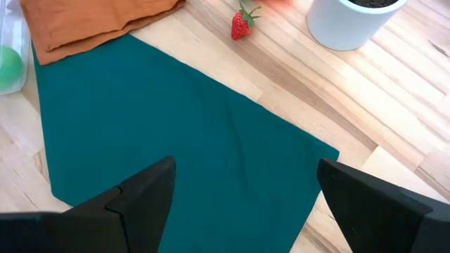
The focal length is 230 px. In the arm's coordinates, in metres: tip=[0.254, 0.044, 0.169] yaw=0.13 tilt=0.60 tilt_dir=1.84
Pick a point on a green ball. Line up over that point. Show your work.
Green ball: pixel (11, 64)
Going straight down, the gripper lands at: (245, 176)
Offset right in the image ≈ -0.301 m
Offset up in the image ≈ 0.143 m
Image right, in the arm's axes = (cos(yaw), sin(yaw)) = (cos(0.13), sin(0.13)) = (0.992, 0.130)
Image up, in the arm's axes = (-sin(yaw), cos(yaw)) = (-0.130, 0.992)
Move = offset right × image right + offset up × image up = -0.301 × (0.992, 0.130) + 0.143 × (-0.130, 0.992) = (-0.317, 0.103) m
Goal = tip + move = (0.254, 0.044) + (-0.317, 0.103) = (-0.063, 0.147) m
Distance to move = √((-0.317)² + 0.103²) = 0.333 m
Lined up to begin with (within 0.02 m)? 0.333 ≥ 0.02, so no
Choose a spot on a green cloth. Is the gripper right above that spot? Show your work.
Green cloth: pixel (135, 109)
Going straight down, the gripper lands at: (245, 176)
Offset right in the image ≈ -0.144 m
Offset up in the image ≈ 0.087 m
Image right, in the arm's axes = (cos(yaw), sin(yaw)) = (cos(0.13), sin(0.13)) = (0.992, 0.130)
Image up, in the arm's axes = (-sin(yaw), cos(yaw)) = (-0.130, 0.992)
Move = offset right × image right + offset up × image up = -0.144 × (0.992, 0.130) + 0.087 × (-0.130, 0.992) = (-0.154, 0.068) m
Goal = tip + move = (0.254, 0.044) + (-0.154, 0.068) = (0.100, 0.112) m
Distance to move = √((-0.154)² + 0.068²) = 0.168 m
Lined up (within 0.02 m)? 0.168 ≥ 0.02, so no
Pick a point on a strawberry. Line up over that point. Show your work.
Strawberry: pixel (242, 23)
Going straight down, the gripper lands at: (245, 176)
Offset right in the image ≈ 0.002 m
Offset up in the image ≈ 0.198 m
Image right, in the arm's axes = (cos(yaw), sin(yaw)) = (cos(0.13), sin(0.13)) = (0.992, 0.130)
Image up, in the arm's axes = (-sin(yaw), cos(yaw)) = (-0.130, 0.992)
Move = offset right × image right + offset up × image up = 0.002 × (0.992, 0.130) + 0.198 × (-0.130, 0.992) = (-0.024, 0.197) m
Goal = tip + move = (0.254, 0.044) + (-0.024, 0.197) = (0.230, 0.241) m
Distance to move = √((-0.024)² + 0.197²) = 0.198 m
Lined up to begin with (within 0.02 m)? 0.198 ≥ 0.02, so no
